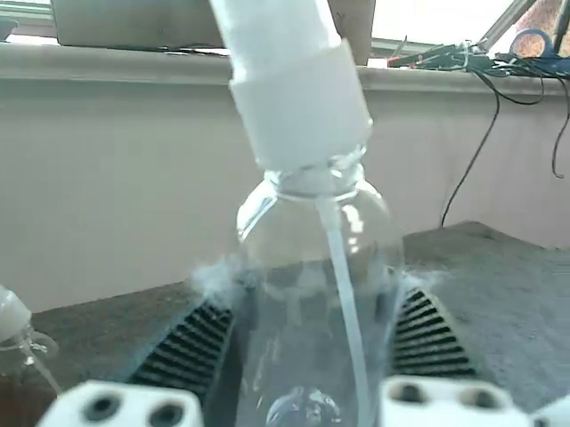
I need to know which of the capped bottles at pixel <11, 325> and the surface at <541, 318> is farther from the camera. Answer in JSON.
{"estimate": "surface at <541, 318>"}

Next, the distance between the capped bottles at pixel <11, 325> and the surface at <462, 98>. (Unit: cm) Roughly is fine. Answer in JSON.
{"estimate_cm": 63}

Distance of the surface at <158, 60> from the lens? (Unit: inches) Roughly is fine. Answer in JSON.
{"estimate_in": 15}

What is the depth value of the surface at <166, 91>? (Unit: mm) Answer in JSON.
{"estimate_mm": 410}

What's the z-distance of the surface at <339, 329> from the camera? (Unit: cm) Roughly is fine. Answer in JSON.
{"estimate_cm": 11}

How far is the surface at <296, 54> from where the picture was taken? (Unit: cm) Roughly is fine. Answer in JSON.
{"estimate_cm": 9}

